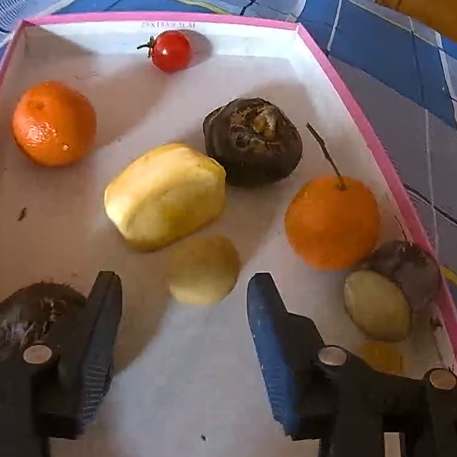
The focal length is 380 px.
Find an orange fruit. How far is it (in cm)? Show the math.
Location: (53, 117)
Edges: (26, 153), (84, 95)
Size in pixels = √((84 - 26)² + (153 - 95)²) = 82 px
Physical size ≈ 3.6 cm
Distance from the camera = focal length · physical size / size in pixels = 380 · 3.6 / 82 = 16.7 cm
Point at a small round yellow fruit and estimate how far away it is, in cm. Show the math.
Location: (204, 265)
Edges: (203, 236), (203, 305)
Size in pixels = 305 - 236 = 69 px
Physical size ≈ 2.5 cm
Distance from the camera = focal length · physical size / size in pixels = 380 · 2.5 / 69 = 13.8 cm
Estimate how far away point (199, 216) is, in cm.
16.0
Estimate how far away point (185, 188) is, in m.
0.151
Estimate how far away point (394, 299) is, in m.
0.122
